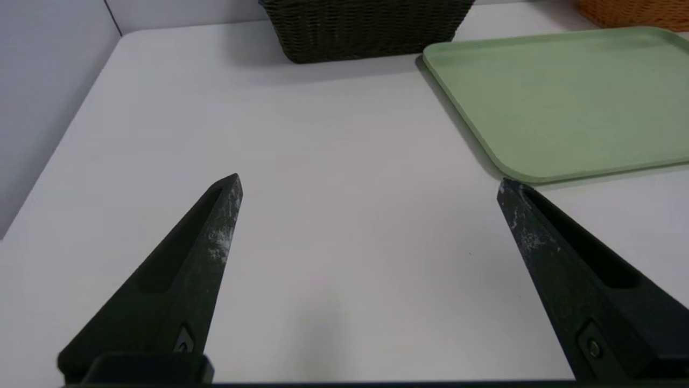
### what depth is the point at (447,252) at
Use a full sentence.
The point at (447,252) lies at roughly 0.263 m from the camera.

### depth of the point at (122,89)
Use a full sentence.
Along the camera's viewing axis, the point at (122,89) is 0.426 m out.

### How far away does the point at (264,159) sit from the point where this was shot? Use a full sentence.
Along the camera's viewing axis, the point at (264,159) is 0.336 m out.

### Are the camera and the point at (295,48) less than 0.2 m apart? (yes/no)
No.

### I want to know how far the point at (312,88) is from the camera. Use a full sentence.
The camera sees the point at (312,88) at a depth of 0.421 m.

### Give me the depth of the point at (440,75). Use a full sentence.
The distance between the camera and the point at (440,75) comes out to 0.434 m.

